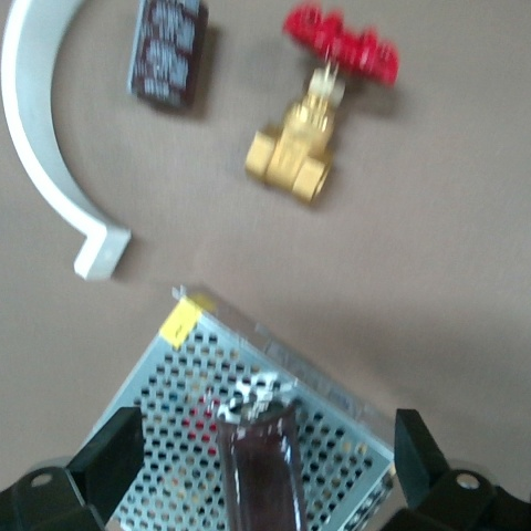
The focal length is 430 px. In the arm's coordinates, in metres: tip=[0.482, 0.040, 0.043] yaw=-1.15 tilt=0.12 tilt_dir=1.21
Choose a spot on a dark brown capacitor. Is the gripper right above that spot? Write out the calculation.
Dark brown capacitor: pixel (261, 470)
Going straight down, the gripper lands at: (268, 432)
Error right in the picture ≈ -0.001 m
Error up in the picture ≈ -0.010 m
Picture right, in the arm's axes = (cos(yaw), sin(yaw)) = (cos(-1.15), sin(-1.15)) = (0.408, -0.913)
Picture up, in the arm's axes = (-sin(yaw), cos(yaw)) = (0.913, 0.408)
Move = error right * picture right + error up * picture up = -0.001 * (0.408, -0.913) + (-0.010) * (0.913, 0.408) = (-0.010, -0.003) m
Goal = tip + move = (0.482, 0.040) + (-0.010, -0.003) = (0.472, 0.037) m
Distance to move = sqrt((-0.010)^2 + (-0.003)^2) = 0.010 m
Lined up (within 0.02 m)? 0.010 < 0.02, so yes
